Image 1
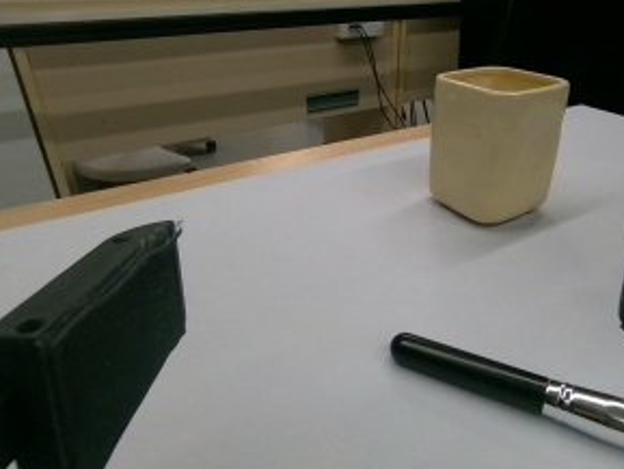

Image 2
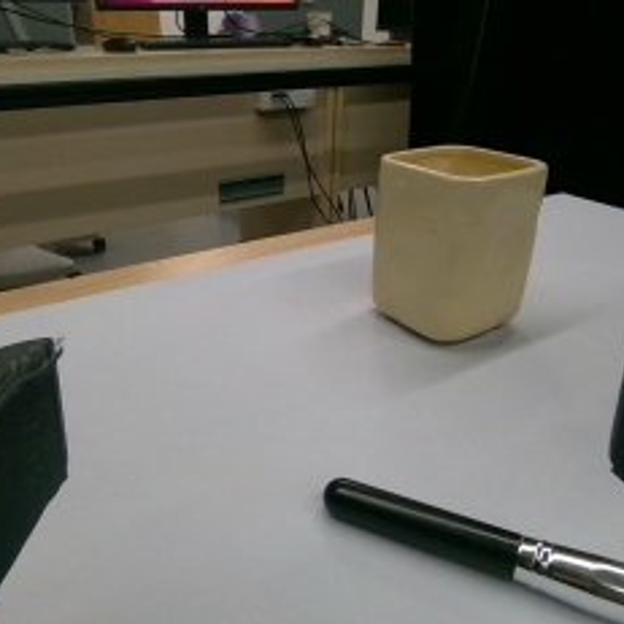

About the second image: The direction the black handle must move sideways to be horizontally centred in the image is left.
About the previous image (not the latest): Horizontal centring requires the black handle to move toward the left.
